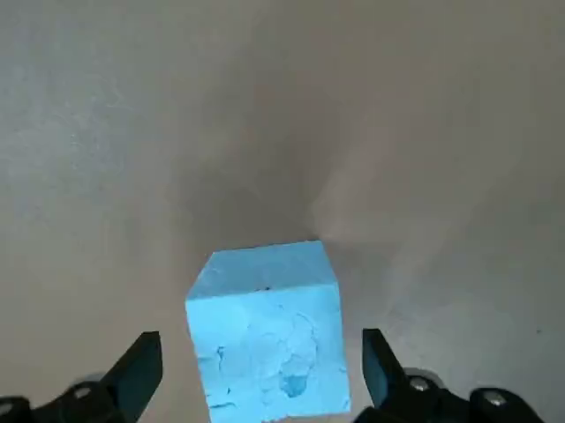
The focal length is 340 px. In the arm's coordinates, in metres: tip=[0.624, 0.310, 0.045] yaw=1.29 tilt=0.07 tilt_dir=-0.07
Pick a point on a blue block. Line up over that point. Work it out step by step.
Blue block: pixel (270, 352)
Where the gripper would land: (264, 332)
Gap right in the picture: about 0.003 m
Gap up in the picture: about 0.004 m
Picture right, in the arm's axes = (cos(yaw), sin(yaw)) = (cos(1.29), sin(1.29)) = (0.277, 0.961)
Picture up, in the arm's axes = (-sin(yaw), cos(yaw)) = (-0.961, 0.277)
Move = gap right * picture right + gap up * picture up = 0.003 * (0.277, 0.961) + 0.004 * (-0.961, 0.277) = (-0.003, 0.004) m
Target = tip + move = (0.624, 0.310) + (-0.003, 0.004) = (0.621, 0.314) m
Length of the move = sqrt((-0.003)^2 + 0.004^2) = 0.005 m
Already lined up (within 0.02 m)? 0.005 < 0.02, so yes
